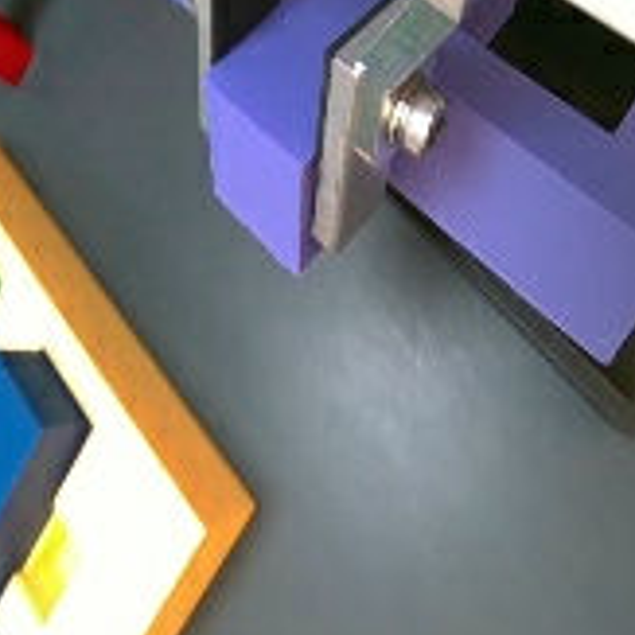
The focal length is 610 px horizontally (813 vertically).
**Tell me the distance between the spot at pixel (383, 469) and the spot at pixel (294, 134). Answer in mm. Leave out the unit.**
151

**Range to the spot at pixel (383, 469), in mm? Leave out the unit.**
268

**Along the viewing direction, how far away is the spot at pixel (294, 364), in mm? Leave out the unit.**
282

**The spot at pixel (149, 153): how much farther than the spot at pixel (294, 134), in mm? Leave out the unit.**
165

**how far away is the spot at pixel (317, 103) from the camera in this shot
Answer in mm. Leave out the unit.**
150

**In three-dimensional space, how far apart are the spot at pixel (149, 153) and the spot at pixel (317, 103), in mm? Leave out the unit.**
185

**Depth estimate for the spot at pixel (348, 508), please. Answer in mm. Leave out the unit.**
272

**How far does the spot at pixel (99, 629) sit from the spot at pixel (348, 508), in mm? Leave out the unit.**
111

